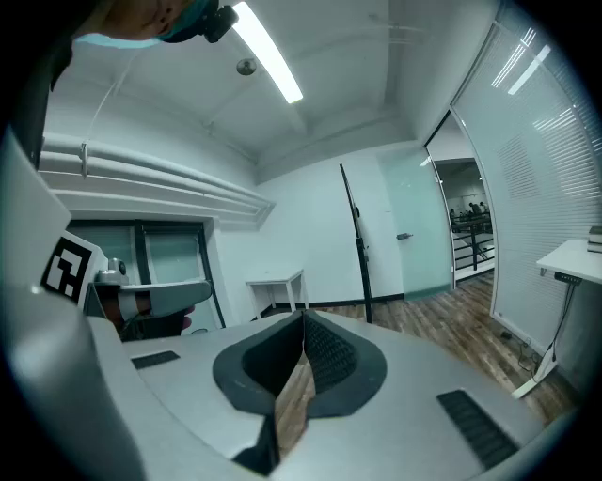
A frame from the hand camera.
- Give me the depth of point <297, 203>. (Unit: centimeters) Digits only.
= 243.6
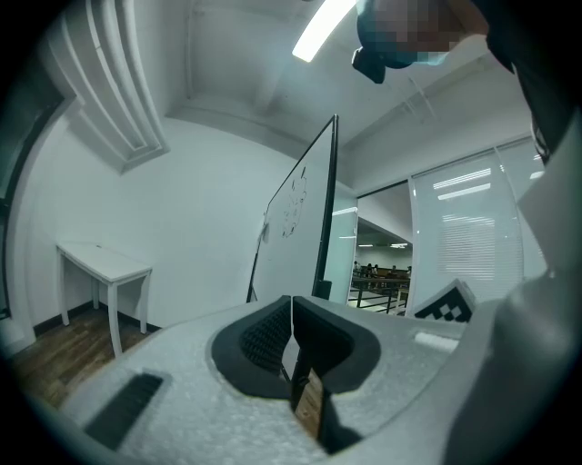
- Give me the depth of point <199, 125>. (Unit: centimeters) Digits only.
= 130.6
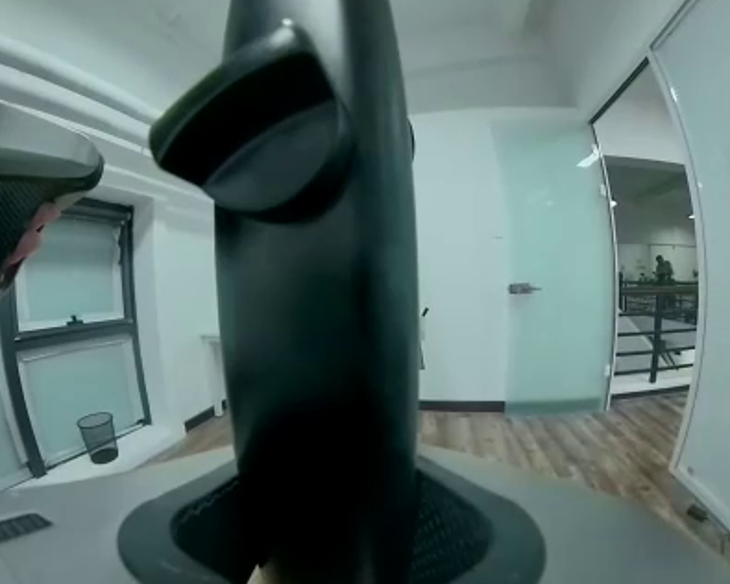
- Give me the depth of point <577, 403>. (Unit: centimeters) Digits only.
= 193.6
